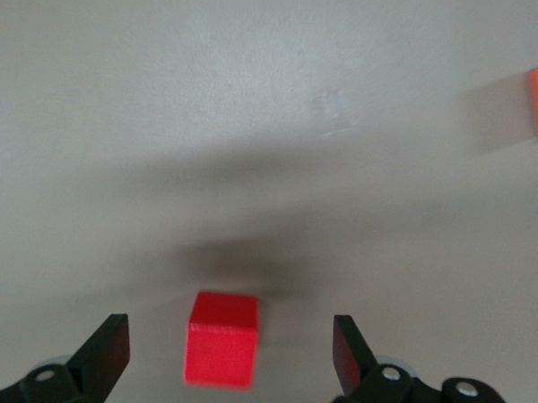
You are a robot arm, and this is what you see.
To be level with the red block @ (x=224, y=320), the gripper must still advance 3.4 inches.
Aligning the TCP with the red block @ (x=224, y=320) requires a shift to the left.
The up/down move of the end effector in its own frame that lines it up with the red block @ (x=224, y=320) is 1.6 inches down.
